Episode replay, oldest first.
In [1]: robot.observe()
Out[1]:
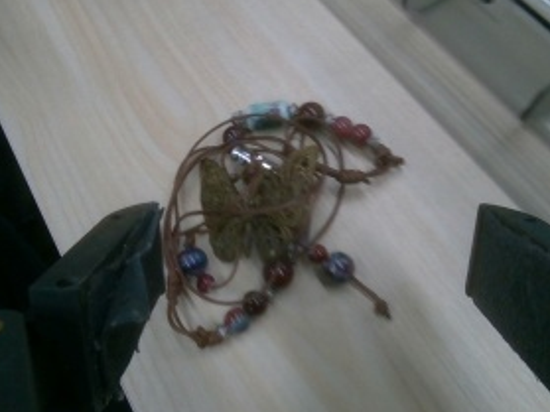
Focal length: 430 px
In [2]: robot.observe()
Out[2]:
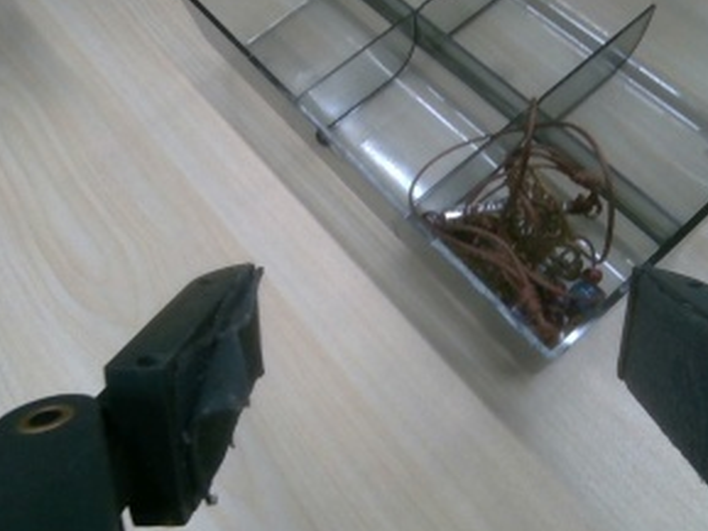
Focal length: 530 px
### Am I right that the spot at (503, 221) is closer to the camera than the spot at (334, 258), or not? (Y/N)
Y

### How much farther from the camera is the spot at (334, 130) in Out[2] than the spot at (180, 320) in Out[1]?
2.7 inches

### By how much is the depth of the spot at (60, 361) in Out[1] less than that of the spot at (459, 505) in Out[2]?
3.6 inches

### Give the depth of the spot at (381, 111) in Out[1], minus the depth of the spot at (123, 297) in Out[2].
-1.8 inches

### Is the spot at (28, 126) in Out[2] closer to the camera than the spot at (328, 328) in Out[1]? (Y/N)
N

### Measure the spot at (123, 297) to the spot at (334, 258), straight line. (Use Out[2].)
about 3.1 inches

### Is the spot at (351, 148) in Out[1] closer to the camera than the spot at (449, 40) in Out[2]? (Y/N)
Y

